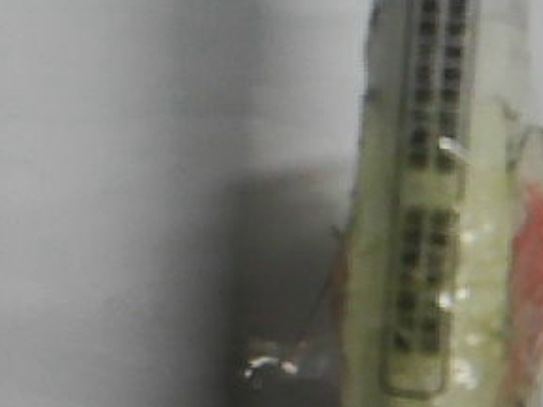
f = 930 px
What is the depth value of the spot at (427, 326)? Tell me briefly. Close to 3.1 inches.
What is the depth value of the spot at (12, 215)? Tell me briefly. Close to 4.4 inches.
What is the depth value of the spot at (144, 142)? Tell me briefly. Close to 4.6 inches.
What is the depth value of the spot at (459, 174)? Tell me briefly. Close to 3.0 inches.
